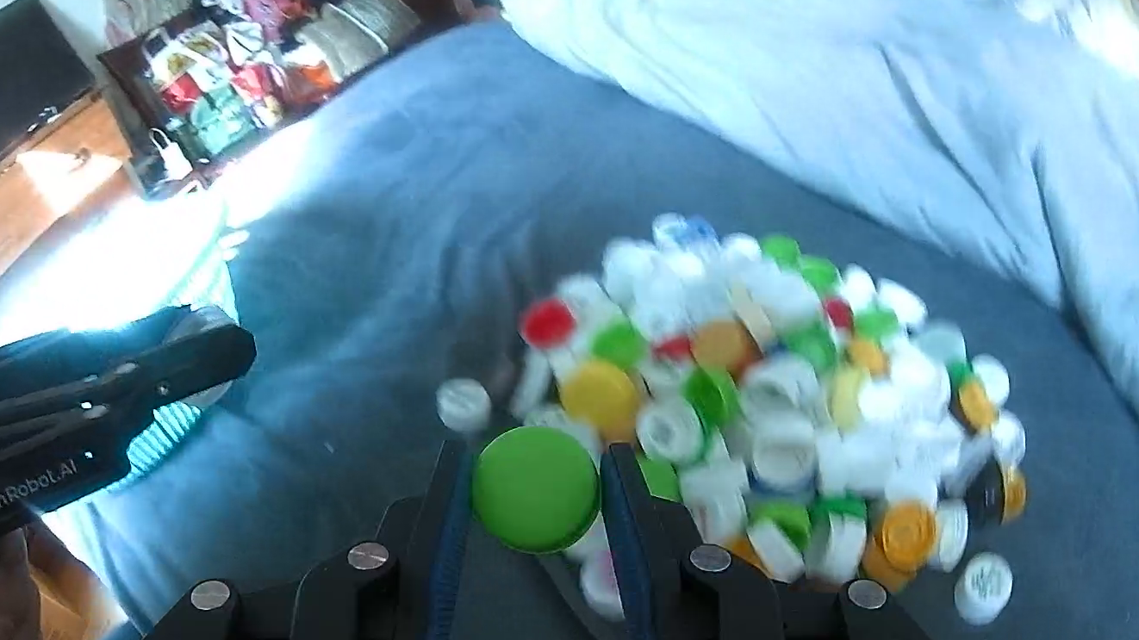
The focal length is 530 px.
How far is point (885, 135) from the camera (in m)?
0.38
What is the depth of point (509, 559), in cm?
23.9
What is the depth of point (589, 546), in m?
0.23
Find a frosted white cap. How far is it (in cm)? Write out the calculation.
Pixel: (666, 425)
Endpoints: (636, 435), (702, 428)
Apparent size = sqrt((702 - 636)^2 + (435 - 428)^2) = 66 px
True size: about 3.1 cm
Distance = focal length * true size / apparent size = 530 * 3.1 / 66 = 24.9 cm
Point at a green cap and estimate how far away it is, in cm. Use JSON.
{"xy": [537, 495], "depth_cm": 10.9}
